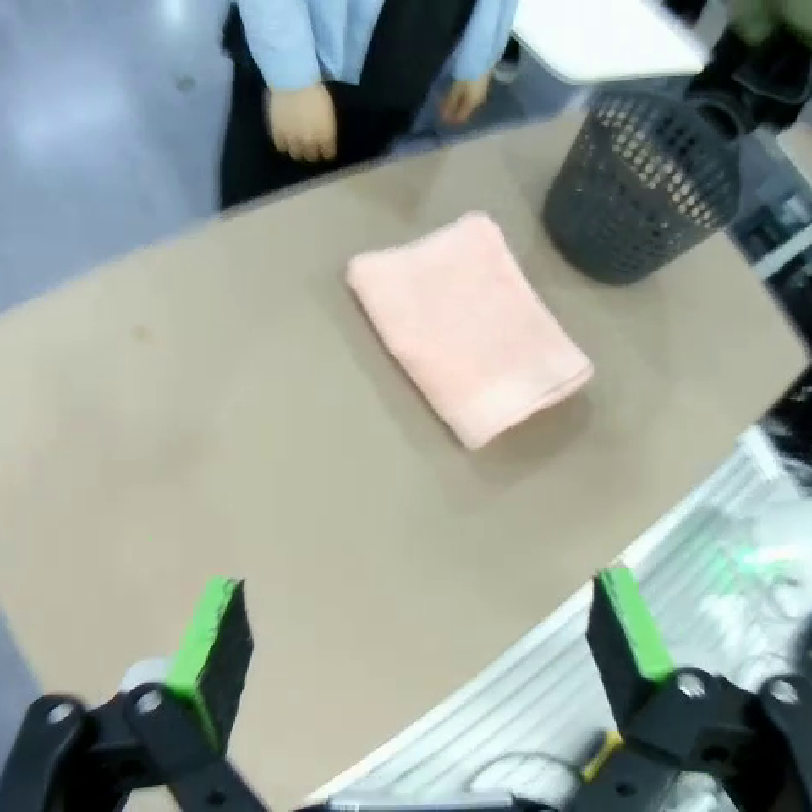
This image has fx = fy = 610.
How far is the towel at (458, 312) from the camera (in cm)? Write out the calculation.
True size: about 24.0 cm
Edge pixels: (411, 242), (529, 416)
Size in the image = sqrt((529 - 411)^2 + (416 - 242)^2) = 210 px
Depth = focal length * true size / size in the image = 610 * 24.0 / 210 = 69.7 cm
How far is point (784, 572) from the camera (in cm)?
89.6
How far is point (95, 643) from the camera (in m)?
0.49
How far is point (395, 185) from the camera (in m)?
0.79
